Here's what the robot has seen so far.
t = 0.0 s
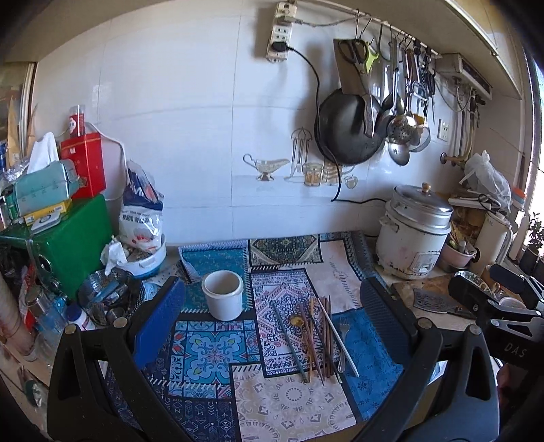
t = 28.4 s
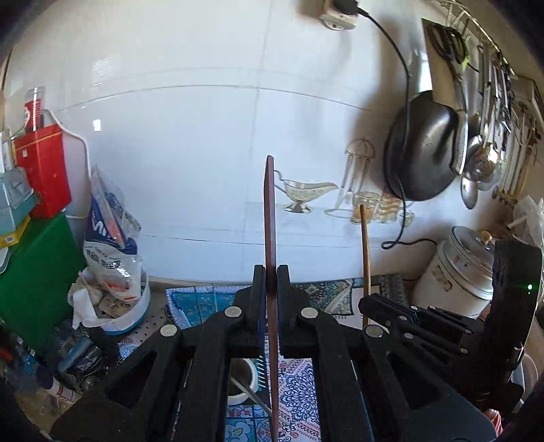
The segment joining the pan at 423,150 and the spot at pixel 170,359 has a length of 15.6 inches.
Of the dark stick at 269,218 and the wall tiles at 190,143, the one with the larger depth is the wall tiles.
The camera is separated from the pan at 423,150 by 10.7 inches.
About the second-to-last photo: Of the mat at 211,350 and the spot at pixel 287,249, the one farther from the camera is the spot at pixel 287,249.
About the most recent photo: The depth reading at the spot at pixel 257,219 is 15.8 inches.
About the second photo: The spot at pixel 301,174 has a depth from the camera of 14.2 inches.
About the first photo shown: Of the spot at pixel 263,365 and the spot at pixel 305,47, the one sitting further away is the spot at pixel 305,47.
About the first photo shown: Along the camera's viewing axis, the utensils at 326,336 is 16.2 inches out.
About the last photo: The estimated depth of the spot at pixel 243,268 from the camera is 18.1 inches.
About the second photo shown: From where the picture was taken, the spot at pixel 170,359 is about 2.0 inches away.
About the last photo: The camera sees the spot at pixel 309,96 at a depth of 11.4 inches.
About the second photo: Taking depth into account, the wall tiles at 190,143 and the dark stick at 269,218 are 10.2 inches apart.
